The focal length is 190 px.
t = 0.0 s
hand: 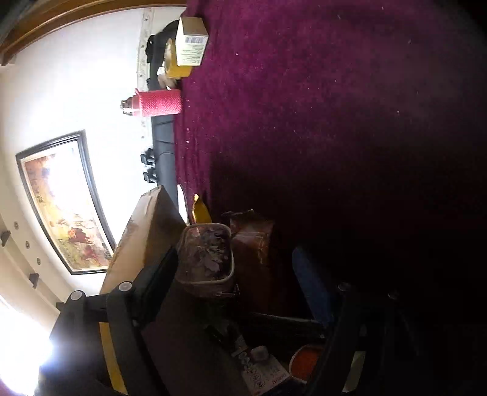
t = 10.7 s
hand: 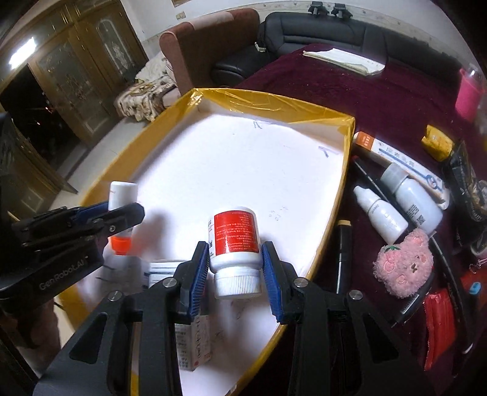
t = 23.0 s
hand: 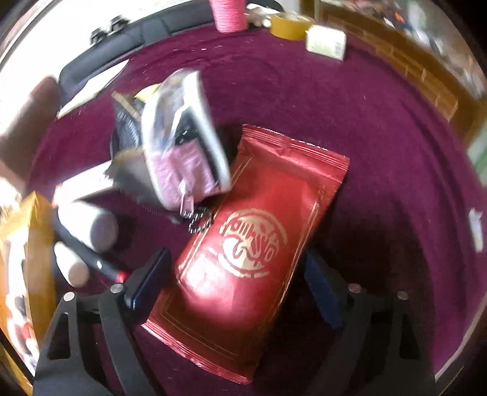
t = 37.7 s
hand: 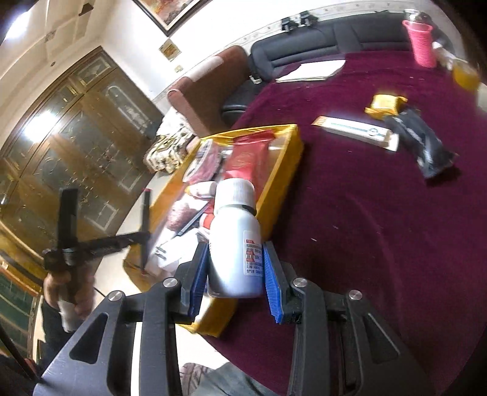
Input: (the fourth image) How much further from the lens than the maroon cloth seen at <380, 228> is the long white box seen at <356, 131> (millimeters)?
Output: 67 mm
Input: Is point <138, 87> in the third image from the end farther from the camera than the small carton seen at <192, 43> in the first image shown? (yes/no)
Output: yes
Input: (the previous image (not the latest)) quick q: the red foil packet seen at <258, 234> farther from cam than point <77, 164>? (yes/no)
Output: no
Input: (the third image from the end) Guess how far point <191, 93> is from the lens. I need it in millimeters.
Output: 222 mm
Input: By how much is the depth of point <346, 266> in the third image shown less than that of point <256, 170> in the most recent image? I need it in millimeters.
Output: 135 mm
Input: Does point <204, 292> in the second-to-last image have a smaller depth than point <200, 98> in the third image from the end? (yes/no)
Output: yes
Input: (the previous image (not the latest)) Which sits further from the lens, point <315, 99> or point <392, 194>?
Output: point <315, 99>
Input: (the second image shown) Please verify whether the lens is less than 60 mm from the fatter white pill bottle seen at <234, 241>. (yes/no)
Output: no
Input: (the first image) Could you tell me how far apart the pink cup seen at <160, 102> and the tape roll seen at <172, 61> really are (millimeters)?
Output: 147 mm
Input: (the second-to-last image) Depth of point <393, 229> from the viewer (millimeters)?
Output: 108 mm
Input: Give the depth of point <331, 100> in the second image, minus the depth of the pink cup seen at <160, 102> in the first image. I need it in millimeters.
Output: -216 mm
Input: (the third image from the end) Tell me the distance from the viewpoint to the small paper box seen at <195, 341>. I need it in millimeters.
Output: 89 mm
